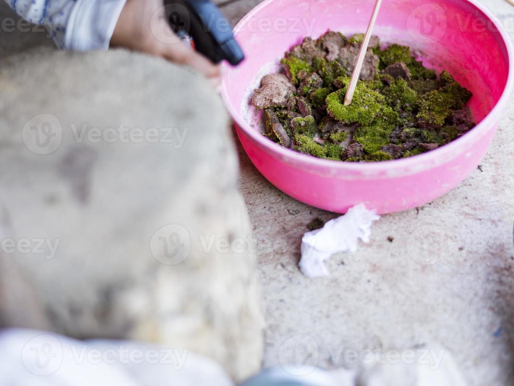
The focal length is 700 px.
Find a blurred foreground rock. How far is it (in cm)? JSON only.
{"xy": [93, 206], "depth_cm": 38.8}
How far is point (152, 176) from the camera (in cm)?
39.3
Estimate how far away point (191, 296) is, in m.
0.402
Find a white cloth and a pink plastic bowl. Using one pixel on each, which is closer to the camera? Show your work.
White cloth: at (335, 239), depth ≈ 55.2 cm
Pink plastic bowl: at (400, 23), depth ≈ 66.5 cm
Compare the depths: 55.2 < 66.5
Closer to the camera: white cloth
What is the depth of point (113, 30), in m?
0.517
